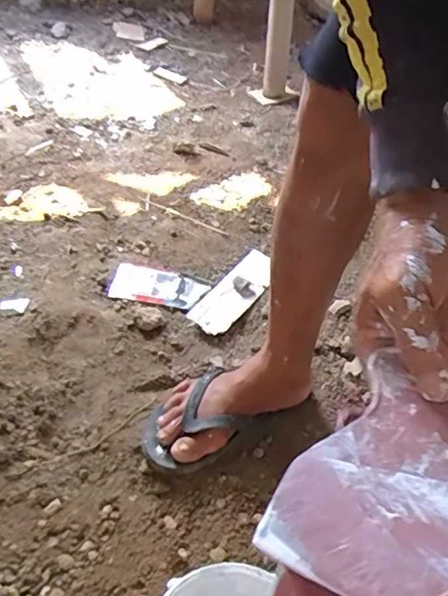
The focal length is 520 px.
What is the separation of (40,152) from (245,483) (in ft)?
3.136

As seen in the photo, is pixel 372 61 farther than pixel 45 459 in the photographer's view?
No

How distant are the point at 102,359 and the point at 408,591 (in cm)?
64.9

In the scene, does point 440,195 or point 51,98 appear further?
point 51,98

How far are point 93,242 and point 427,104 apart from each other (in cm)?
81.6

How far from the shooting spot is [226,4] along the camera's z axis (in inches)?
80.50

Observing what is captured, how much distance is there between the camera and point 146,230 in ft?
3.568

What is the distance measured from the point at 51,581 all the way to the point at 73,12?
6.328 ft

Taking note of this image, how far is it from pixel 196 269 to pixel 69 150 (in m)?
0.524

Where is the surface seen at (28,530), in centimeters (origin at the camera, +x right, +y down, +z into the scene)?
(-23.7, 28.3, 64.1)

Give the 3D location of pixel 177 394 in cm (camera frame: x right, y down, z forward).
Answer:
(-6.6, 13.7, 74.5)

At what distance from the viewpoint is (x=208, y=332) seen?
35.03 inches

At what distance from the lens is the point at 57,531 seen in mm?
643

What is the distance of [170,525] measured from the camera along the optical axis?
654 mm

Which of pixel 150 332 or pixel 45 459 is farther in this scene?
pixel 150 332

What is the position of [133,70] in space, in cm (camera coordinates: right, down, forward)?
(-28.9, -73.0, 166.8)

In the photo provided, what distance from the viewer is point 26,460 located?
697 mm

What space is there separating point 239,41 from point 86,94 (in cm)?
66.6

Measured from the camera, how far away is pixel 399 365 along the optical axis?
0.323m

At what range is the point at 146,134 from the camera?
4.455ft

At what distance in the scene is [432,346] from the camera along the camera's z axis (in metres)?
0.294

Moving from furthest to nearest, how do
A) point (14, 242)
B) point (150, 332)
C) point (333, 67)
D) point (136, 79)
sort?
point (136, 79) > point (14, 242) > point (150, 332) > point (333, 67)

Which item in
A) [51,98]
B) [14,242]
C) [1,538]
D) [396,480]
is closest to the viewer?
[396,480]
